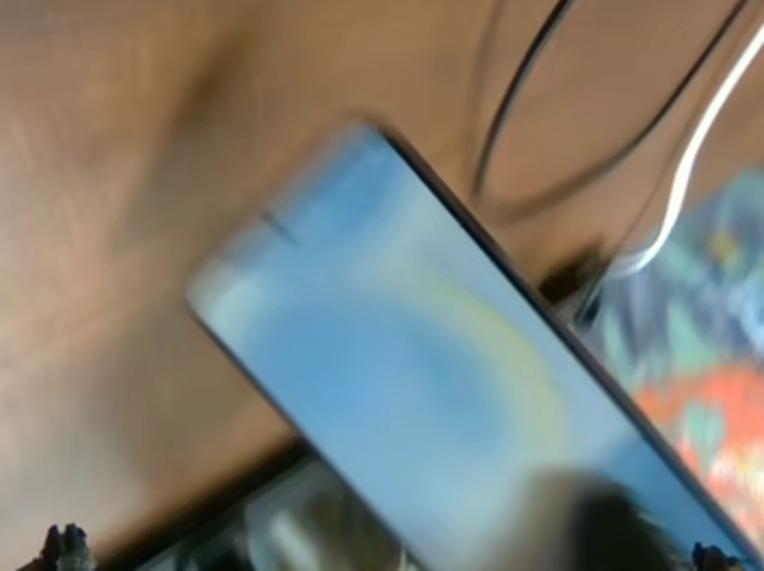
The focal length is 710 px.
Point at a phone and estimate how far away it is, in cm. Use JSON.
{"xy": [366, 306], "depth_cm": 17.6}
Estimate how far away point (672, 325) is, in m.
1.090
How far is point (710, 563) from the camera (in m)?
0.092
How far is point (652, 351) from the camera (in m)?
1.141
